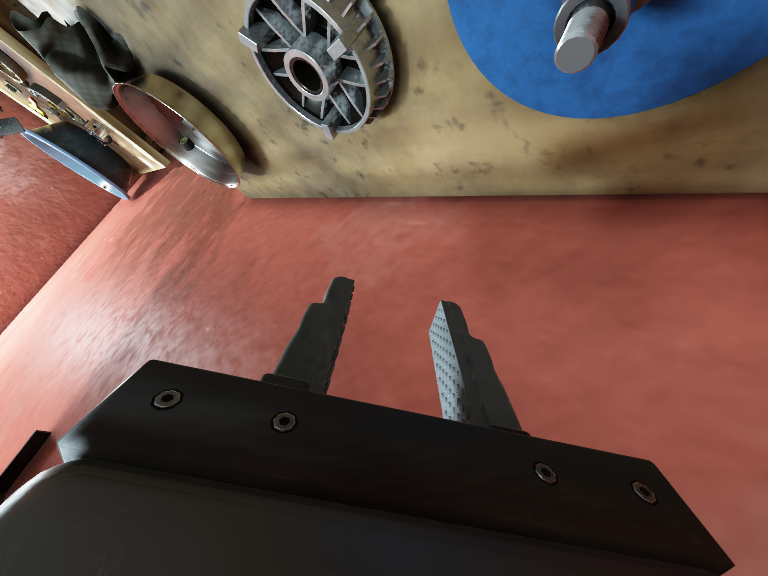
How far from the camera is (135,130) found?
995 millimetres

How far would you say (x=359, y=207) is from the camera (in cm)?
37.0

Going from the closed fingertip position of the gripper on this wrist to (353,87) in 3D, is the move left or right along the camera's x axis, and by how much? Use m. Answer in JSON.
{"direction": "left", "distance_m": 0.026}

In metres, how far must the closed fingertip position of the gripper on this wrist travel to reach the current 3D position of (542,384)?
0.101

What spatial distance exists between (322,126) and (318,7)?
7.7cm

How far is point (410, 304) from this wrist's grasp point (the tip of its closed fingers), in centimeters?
10.5

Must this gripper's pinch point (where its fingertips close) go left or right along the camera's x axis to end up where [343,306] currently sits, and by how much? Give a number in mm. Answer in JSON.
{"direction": "left", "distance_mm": 21}

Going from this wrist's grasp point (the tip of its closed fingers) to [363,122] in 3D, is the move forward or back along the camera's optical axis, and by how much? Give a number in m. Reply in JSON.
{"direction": "forward", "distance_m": 0.063}

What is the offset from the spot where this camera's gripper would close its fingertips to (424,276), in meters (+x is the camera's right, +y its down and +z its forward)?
(0.030, -0.019, 0.111)

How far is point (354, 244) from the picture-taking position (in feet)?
1.107

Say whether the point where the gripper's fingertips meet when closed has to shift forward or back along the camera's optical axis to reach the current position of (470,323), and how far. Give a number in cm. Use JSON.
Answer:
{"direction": "forward", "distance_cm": 6.7}

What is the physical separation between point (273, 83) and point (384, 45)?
0.093 m

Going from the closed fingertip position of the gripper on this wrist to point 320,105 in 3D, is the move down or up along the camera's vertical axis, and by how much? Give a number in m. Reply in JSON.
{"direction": "up", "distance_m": 0.152}

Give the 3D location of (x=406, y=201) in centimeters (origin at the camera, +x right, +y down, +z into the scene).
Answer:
(2.4, -9.3, 32.9)

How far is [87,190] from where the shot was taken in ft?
4.585

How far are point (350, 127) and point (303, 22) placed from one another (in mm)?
65

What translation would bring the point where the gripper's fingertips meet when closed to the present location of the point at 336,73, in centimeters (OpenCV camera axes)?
(-3.5, -14.9, 4.7)

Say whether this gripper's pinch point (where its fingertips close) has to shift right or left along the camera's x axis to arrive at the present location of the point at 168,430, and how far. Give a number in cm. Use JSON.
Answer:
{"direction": "left", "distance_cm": 3.9}

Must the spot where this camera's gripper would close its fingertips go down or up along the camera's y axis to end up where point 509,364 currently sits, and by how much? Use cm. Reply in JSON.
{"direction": "down", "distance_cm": 3.8}

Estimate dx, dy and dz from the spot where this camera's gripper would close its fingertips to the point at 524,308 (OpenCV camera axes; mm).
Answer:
(89, 4, 52)
